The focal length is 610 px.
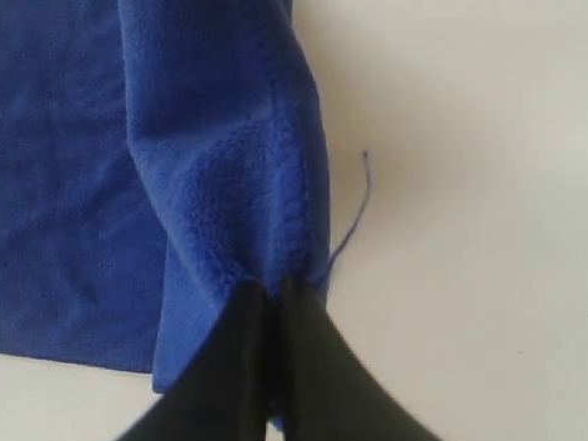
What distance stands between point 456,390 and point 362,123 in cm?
16.4

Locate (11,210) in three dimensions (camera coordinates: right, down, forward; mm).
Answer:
(-178, -6, 382)

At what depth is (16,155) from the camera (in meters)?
0.387

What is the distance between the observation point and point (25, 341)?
0.378 metres

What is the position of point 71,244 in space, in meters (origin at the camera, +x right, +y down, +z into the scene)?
(-0.137, 0.015, 0.376)

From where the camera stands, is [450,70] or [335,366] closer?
[335,366]

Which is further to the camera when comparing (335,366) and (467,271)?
(467,271)

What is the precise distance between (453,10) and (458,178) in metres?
0.109

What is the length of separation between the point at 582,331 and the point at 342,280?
0.440ft

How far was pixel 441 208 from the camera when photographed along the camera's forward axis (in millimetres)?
375

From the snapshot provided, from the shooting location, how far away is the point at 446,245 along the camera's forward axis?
37.2 cm

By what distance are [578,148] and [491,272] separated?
9.1cm

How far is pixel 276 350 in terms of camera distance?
10.4 cm

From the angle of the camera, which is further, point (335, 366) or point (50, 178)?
point (50, 178)

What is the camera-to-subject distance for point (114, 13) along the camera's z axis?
39.4 centimetres

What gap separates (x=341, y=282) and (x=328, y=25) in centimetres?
16.7

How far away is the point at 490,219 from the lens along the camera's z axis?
1.220 feet

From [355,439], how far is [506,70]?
0.356m

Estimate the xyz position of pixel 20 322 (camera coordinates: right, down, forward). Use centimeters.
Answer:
(-16.6, 6.2, 37.5)

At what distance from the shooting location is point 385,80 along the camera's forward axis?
38.9cm

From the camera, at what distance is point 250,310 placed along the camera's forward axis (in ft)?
0.336
